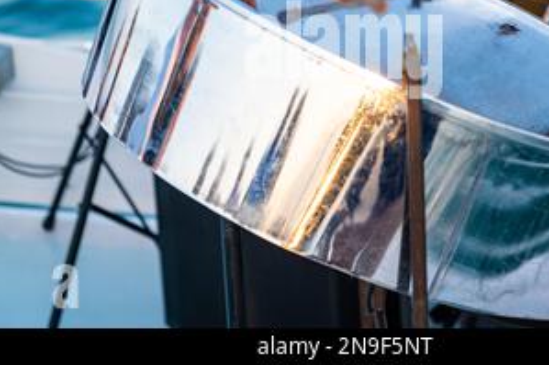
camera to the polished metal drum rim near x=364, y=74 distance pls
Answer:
216 cm.
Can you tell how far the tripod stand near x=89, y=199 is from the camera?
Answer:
326 cm.
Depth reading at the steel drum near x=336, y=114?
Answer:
218 cm.
